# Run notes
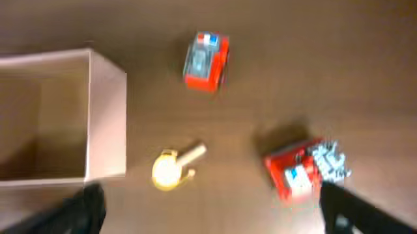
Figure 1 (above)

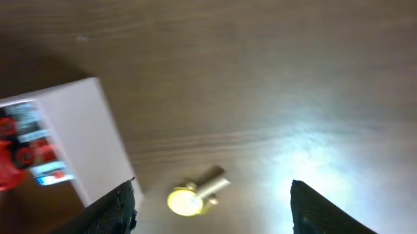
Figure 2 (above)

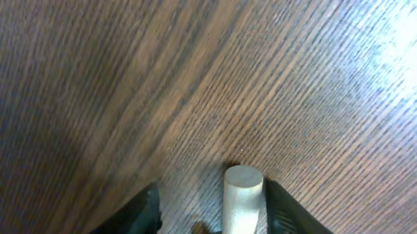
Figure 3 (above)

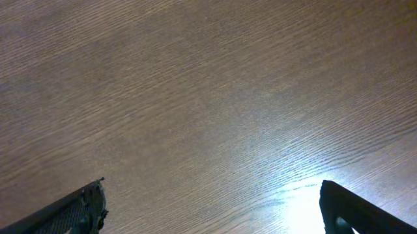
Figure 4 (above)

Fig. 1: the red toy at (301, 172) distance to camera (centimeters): 27.3
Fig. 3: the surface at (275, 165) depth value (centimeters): 9.5
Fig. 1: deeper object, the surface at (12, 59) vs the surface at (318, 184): surface at (12, 59)
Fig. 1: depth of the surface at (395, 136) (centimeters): 33.2
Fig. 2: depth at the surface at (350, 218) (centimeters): 6.3
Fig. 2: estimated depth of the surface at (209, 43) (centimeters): 24.9
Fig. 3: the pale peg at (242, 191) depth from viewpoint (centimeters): 8.0
